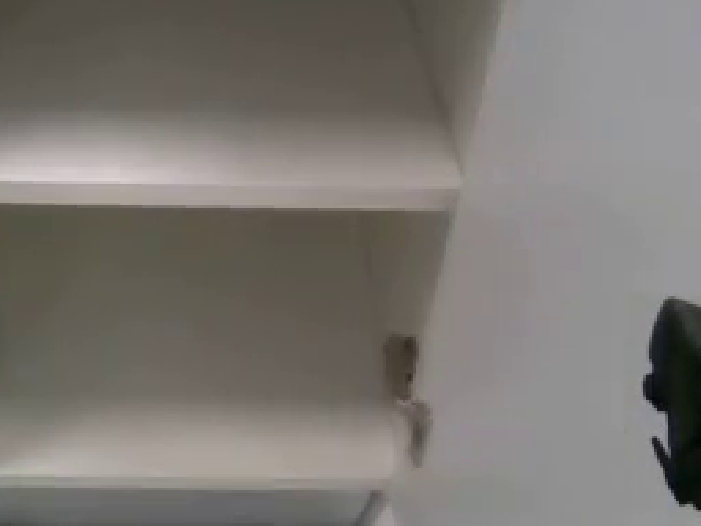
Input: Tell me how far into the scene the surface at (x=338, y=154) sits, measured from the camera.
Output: ~565 mm
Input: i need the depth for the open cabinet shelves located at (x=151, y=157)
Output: ~546 mm
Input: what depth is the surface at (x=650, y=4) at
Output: ~360 mm
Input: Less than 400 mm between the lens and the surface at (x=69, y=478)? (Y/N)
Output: N
